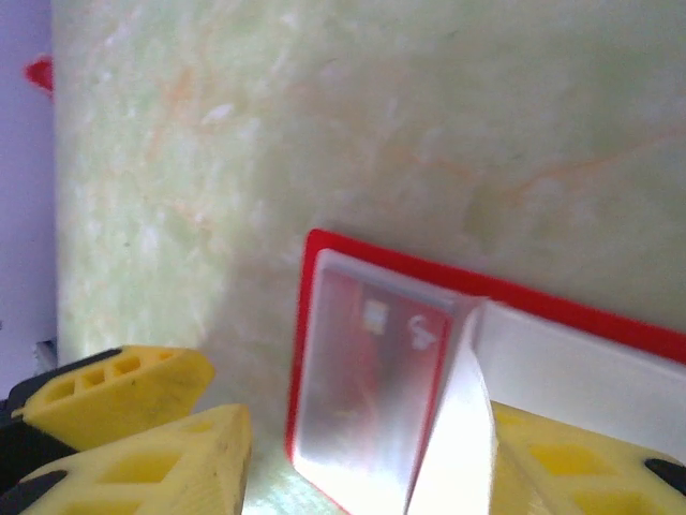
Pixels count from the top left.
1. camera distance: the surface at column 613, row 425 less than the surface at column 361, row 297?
yes
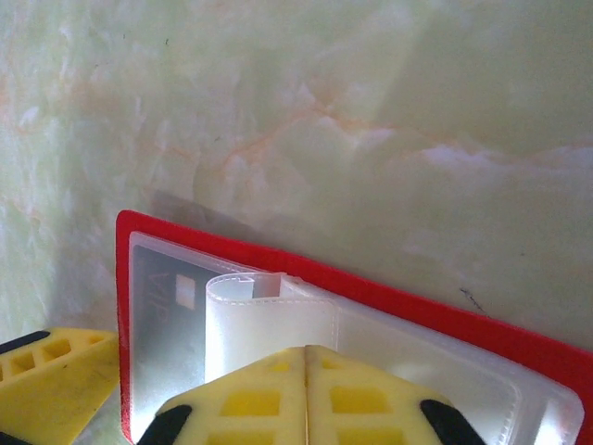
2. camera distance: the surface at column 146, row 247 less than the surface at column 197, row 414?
no
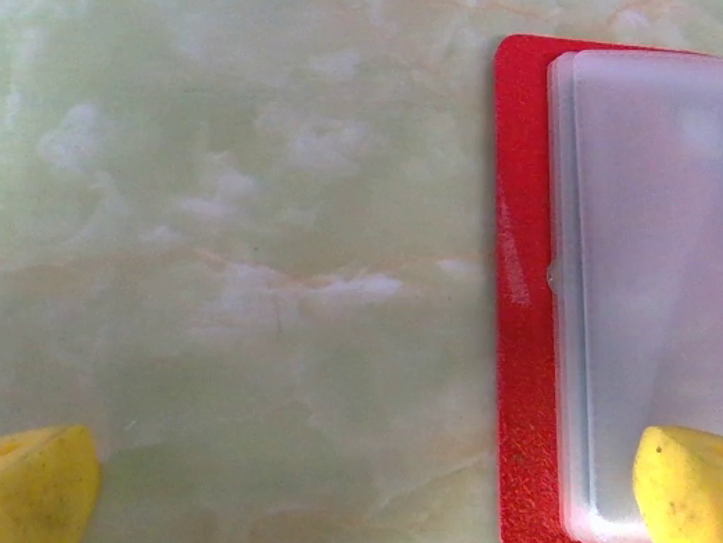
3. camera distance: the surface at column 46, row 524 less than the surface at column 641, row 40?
yes
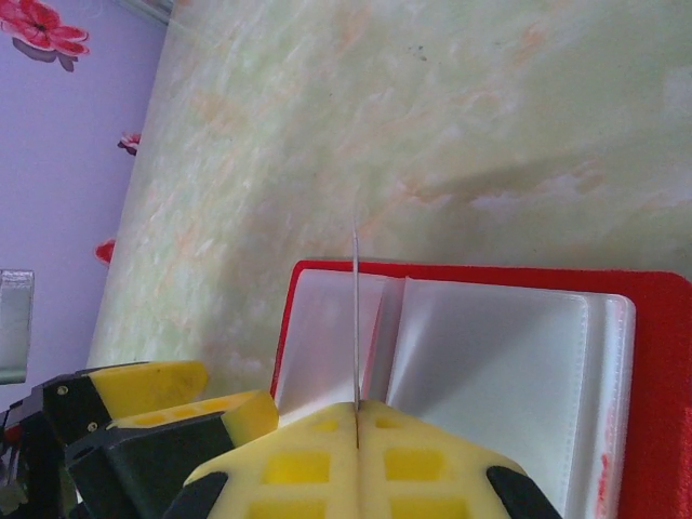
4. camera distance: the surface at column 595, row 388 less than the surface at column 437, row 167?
yes
